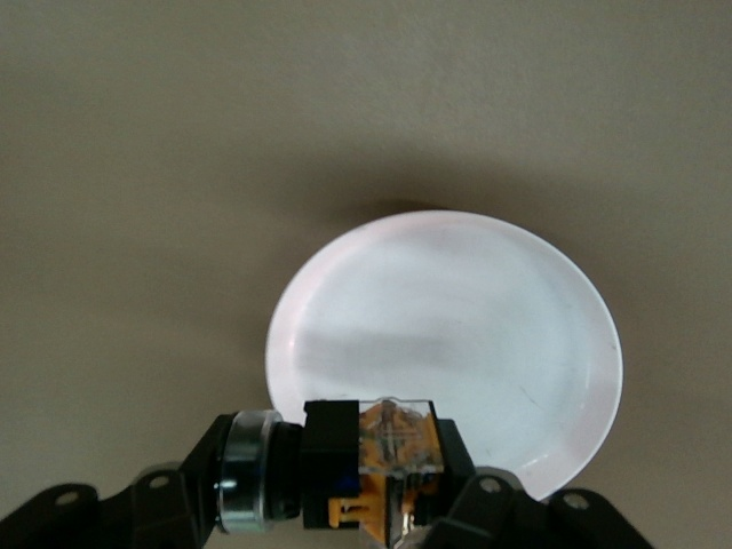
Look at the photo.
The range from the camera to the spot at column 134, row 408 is 29.5 cm.
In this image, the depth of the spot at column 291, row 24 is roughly 21.0 cm.
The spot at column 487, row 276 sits 23.0 cm from the camera.
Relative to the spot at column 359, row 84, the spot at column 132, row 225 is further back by 4.1 cm.
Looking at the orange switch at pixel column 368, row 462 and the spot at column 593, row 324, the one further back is the spot at column 593, row 324.
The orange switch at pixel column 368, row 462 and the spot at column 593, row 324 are 15.4 cm apart.
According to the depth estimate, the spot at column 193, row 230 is 25.0 cm from the camera.
